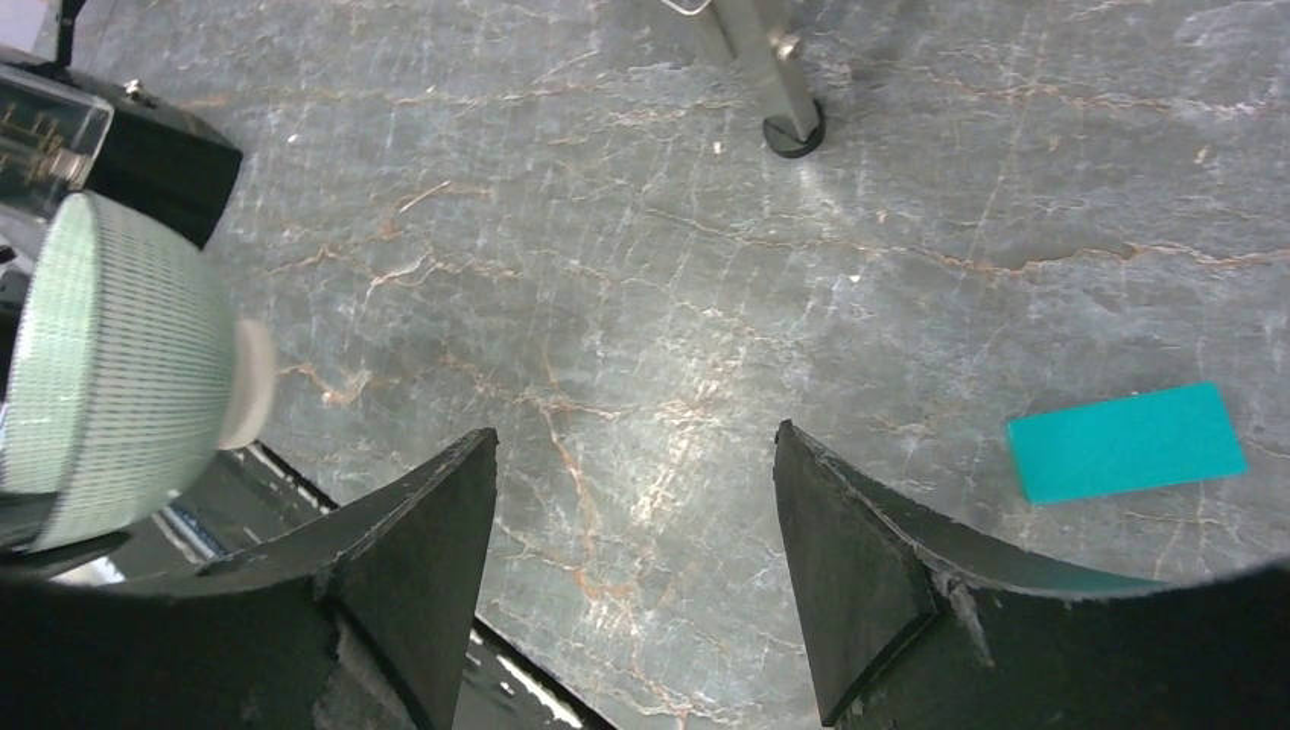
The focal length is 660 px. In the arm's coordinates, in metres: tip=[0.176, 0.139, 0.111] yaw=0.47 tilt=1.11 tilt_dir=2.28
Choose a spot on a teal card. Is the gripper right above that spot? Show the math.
Teal card: pixel (1153, 440)
Going straight down, the gripper lands at: (757, 455)
Gap right in the picture ≈ 0.115 m
Gap up in the picture ≈ 0.001 m
Picture right, in the arm's axes = (cos(yaw), sin(yaw)) = (cos(0.47), sin(0.47)) = (0.892, 0.453)
Picture up, in the arm's axes = (-sin(yaw), cos(yaw)) = (-0.453, 0.892)
Move = gap right · picture right + gap up · picture up = 0.115 · (0.892, 0.453) + 0.001 · (-0.453, 0.892) = (0.102, 0.053) m
New position = tip + move = (0.176, 0.139) + (0.102, 0.053) = (0.278, 0.192) m
Distance to move = √(0.102² + 0.053²) = 0.115 m
Lined up (within 0.02 m)? 0.115 ≥ 0.02, so no
